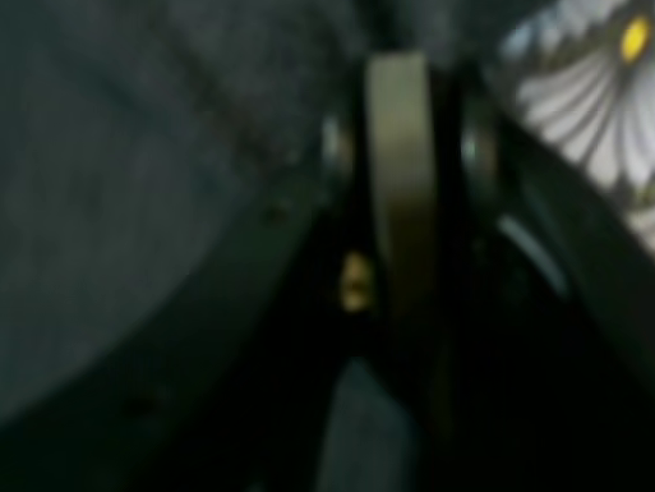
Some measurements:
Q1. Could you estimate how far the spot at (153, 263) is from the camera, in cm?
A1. 12.7 cm

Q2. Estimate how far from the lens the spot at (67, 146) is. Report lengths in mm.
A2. 131 mm

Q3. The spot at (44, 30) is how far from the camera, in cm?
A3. 13.1 cm

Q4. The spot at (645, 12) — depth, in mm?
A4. 109 mm

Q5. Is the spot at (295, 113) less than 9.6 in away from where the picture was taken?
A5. Yes

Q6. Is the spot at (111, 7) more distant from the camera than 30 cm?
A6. No

